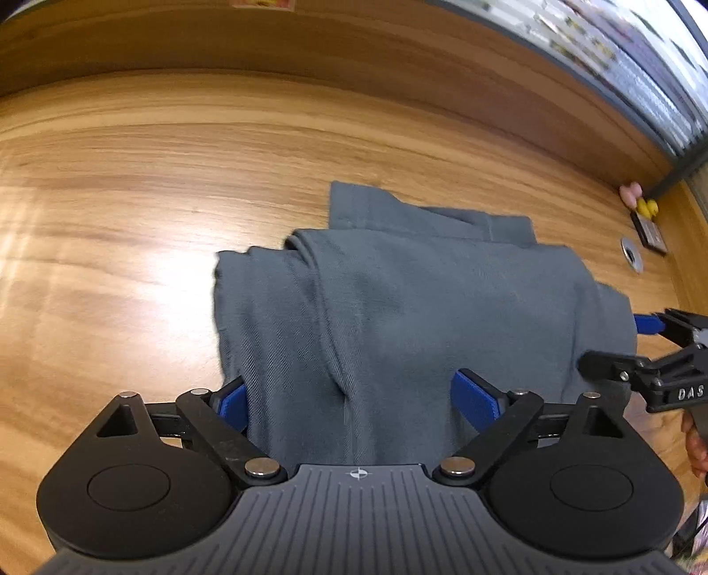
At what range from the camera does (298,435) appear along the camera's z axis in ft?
0.465

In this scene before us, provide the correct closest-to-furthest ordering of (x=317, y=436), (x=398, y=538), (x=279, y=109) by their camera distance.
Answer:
1. (x=398, y=538)
2. (x=317, y=436)
3. (x=279, y=109)

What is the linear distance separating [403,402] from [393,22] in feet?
1.211

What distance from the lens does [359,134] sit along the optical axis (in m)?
0.296

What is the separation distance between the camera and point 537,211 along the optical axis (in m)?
0.330

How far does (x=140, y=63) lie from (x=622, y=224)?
76.2 centimetres

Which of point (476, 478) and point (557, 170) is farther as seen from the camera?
point (557, 170)

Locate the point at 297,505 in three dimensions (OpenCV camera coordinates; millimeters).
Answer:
(-11, 38, 50)

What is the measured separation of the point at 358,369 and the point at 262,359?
4.6 cm

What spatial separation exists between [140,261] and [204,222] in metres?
0.055

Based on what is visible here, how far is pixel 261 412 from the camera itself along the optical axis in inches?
5.55

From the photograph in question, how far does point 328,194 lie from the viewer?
0.821 feet

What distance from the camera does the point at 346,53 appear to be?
30.4 centimetres

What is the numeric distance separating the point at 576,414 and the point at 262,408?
12.7 cm

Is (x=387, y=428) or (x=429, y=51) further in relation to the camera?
(x=429, y=51)

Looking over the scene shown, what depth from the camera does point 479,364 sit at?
16.3 cm

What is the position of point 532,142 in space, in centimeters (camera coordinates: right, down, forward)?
(25.9, -23.1, 40.4)

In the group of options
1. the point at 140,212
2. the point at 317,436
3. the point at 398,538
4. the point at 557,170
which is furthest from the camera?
the point at 557,170

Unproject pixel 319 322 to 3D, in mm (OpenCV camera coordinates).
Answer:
(-20, 13, 161)

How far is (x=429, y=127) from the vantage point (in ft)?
1.106

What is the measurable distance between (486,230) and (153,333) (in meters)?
0.269

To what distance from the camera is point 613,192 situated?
46.0 cm

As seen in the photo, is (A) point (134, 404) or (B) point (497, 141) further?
(B) point (497, 141)
